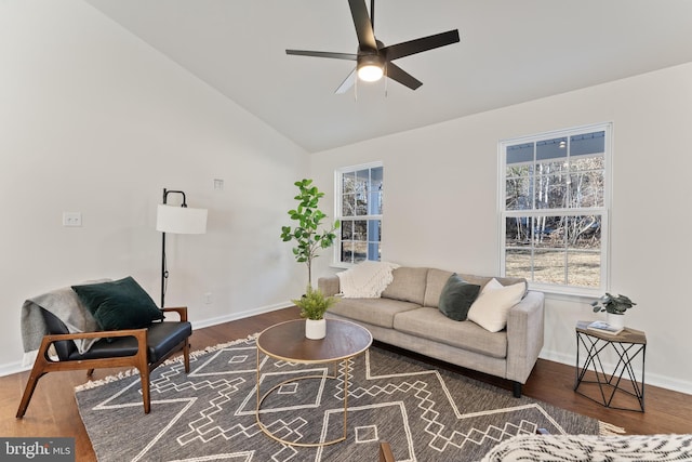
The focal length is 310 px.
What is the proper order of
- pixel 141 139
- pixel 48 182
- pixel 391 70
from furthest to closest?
pixel 141 139
pixel 48 182
pixel 391 70

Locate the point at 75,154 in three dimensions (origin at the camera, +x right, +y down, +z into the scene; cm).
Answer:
(-265, -75, 303)

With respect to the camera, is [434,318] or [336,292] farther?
[336,292]

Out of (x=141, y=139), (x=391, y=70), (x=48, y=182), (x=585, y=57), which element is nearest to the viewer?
(x=391, y=70)

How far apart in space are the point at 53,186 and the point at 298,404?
3.02 m

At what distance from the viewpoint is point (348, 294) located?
3.60 meters

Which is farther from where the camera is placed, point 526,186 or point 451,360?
point 526,186

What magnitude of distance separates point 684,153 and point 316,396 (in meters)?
3.36

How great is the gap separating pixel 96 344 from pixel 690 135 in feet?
15.3

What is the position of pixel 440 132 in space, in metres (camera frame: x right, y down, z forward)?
(1.12, -1.17, 3.68)

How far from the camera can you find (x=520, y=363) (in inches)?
89.8

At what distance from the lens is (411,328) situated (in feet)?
9.30

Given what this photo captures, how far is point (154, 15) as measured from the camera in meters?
3.06

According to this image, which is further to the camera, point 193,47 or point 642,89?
point 193,47

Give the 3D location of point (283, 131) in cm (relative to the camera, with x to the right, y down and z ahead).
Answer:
(-95, -152, 473)

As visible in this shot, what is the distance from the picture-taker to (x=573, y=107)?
2832mm

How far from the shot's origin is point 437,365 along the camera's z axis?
2.86 metres

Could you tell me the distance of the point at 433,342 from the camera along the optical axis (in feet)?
8.99

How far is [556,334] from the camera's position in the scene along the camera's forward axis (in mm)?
2947

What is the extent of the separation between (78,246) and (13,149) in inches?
38.1

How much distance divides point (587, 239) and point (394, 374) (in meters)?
2.16

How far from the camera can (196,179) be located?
3893 mm

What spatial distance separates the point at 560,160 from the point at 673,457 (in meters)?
2.92
